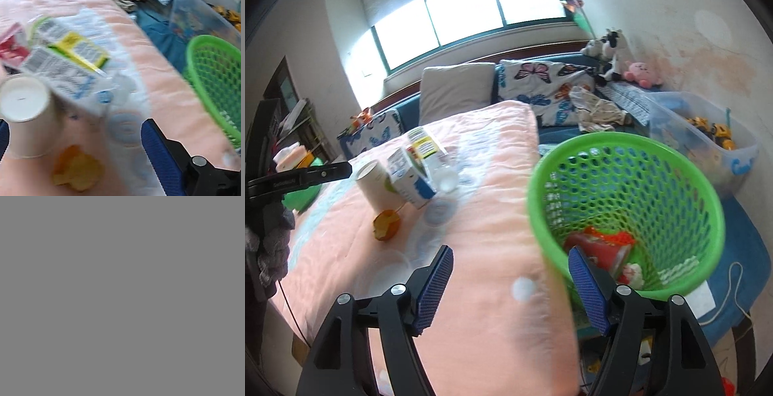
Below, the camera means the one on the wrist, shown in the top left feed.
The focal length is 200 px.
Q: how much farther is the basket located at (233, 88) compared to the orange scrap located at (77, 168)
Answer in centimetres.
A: The front-to-back separation from the orange scrap located at (77, 168) back to the basket located at (233, 88) is 29.0 centimeters.
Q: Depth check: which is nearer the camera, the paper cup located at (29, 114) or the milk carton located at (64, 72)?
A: Of the paper cup located at (29, 114) and the milk carton located at (64, 72), the shallower in depth is the paper cup.
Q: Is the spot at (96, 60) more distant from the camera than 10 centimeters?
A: Yes
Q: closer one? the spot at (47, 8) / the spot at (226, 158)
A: Checking the spot at (47, 8) against the spot at (226, 158), the one with less depth is the spot at (226, 158).
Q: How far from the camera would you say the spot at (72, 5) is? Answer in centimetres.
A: From the lens, the spot at (72, 5) is about 40.2 centimeters away.
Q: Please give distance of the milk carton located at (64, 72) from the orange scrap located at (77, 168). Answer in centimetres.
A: Straight-line distance, the milk carton located at (64, 72) to the orange scrap located at (77, 168): 10.4 centimeters.
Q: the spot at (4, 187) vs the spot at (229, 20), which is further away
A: Of the spot at (4, 187) and the spot at (229, 20), the one farther from the camera is the spot at (229, 20).
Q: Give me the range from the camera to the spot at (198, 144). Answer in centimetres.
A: From the lens, the spot at (198, 144) is about 27.4 centimeters away.
